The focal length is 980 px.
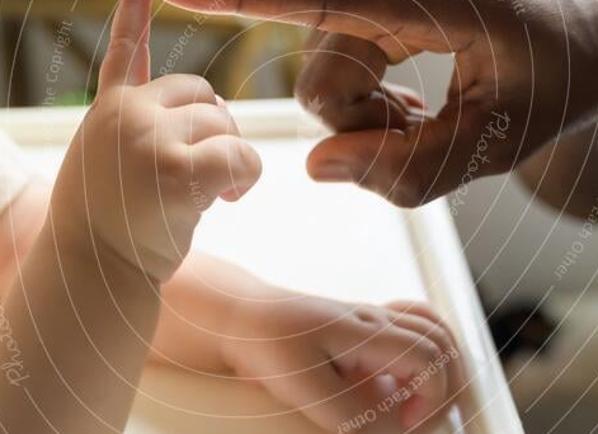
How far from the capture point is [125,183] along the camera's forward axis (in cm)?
28

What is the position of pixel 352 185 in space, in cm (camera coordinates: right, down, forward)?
(2, -1, 35)

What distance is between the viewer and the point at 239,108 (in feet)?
1.07

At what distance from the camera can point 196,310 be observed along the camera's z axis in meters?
0.34

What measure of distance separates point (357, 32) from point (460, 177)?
6cm

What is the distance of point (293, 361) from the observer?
339 mm

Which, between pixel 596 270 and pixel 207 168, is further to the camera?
pixel 596 270

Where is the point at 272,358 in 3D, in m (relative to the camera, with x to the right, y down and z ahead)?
(-0.01, 0.05, 0.34)

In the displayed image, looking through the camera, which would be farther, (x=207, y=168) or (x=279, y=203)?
(x=279, y=203)

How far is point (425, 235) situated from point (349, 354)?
0.19 feet

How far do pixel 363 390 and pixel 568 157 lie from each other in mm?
109

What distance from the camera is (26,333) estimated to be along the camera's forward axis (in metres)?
0.30

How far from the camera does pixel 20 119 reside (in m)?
0.38

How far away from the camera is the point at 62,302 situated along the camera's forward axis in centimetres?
30

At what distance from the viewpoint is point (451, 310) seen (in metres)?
0.36

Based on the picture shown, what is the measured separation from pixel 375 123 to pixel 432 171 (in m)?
0.02

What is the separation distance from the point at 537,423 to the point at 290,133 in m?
0.13

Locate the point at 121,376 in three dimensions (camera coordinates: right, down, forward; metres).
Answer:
(-0.06, 0.05, 0.31)

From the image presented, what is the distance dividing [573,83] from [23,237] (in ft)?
0.63

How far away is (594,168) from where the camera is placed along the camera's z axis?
0.36 metres
